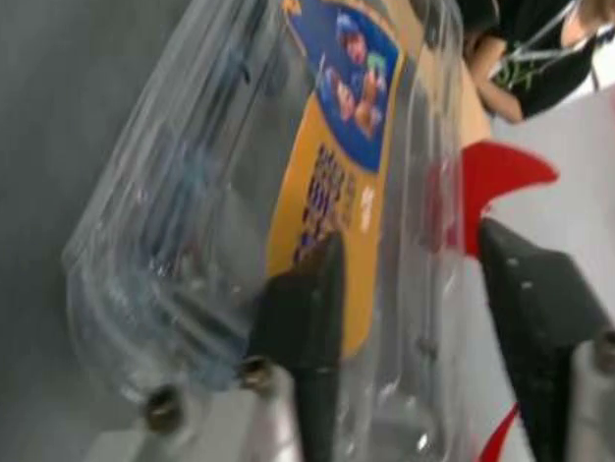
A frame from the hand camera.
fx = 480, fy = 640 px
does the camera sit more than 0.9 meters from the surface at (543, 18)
yes
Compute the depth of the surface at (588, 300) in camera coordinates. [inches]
approx. 3.5 inches
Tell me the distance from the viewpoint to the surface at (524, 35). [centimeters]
approx. 164.3 centimeters
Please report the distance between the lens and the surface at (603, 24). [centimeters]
approx. 158.7 centimeters
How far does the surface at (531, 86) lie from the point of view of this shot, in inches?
approx. 71.6 inches
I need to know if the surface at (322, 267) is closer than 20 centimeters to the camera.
yes
